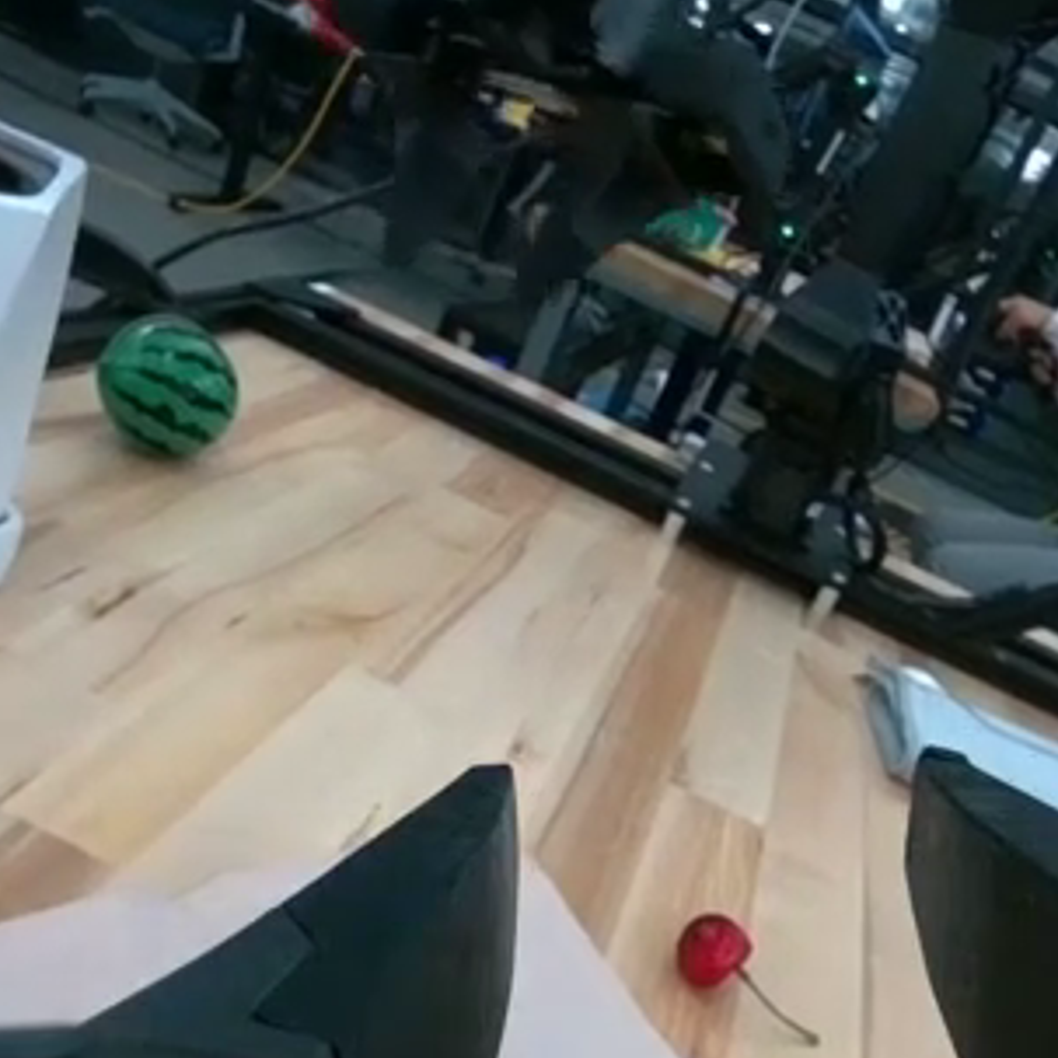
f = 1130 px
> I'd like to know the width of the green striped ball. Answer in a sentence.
The physical width of the green striped ball comes out to 0.060m.
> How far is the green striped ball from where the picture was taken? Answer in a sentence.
The z-distance from the camera to the green striped ball is 0.506m.
